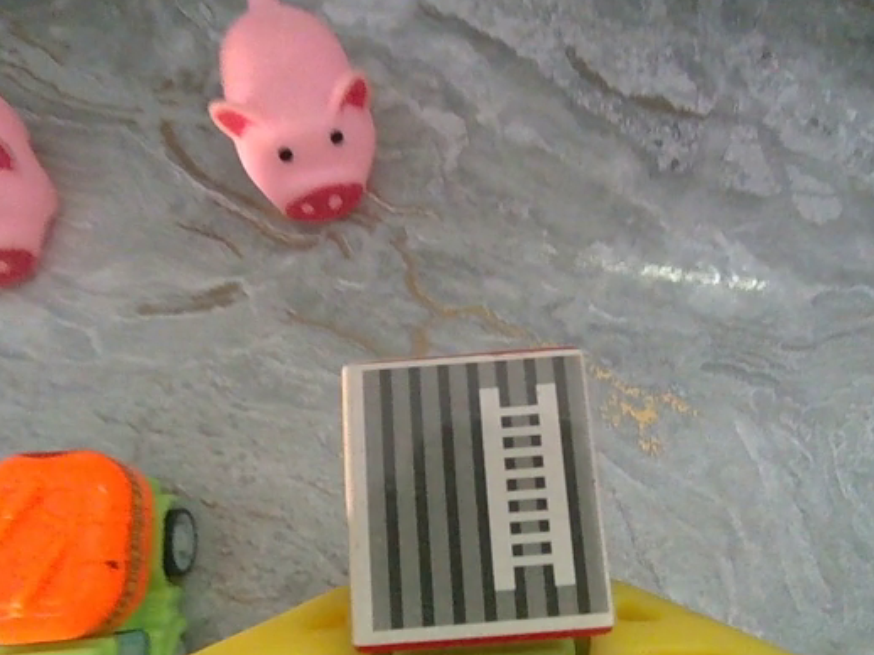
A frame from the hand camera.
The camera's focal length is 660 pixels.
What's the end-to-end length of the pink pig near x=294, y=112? 1.8 in.
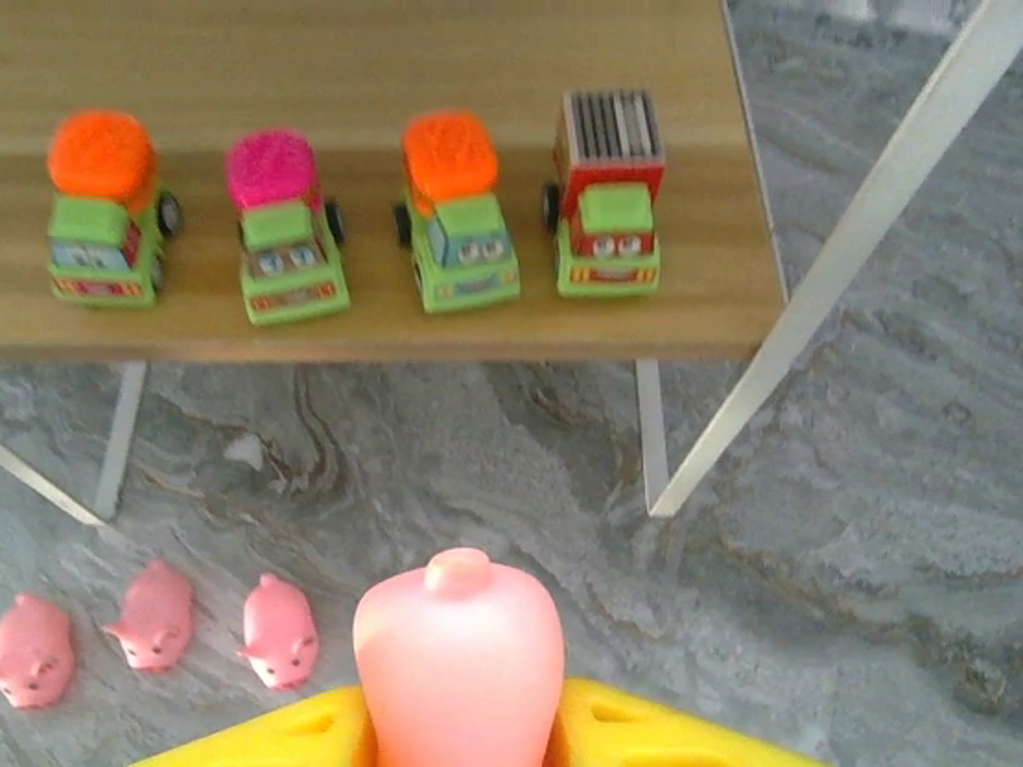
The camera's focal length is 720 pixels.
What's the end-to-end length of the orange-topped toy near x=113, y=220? 2.2 in.
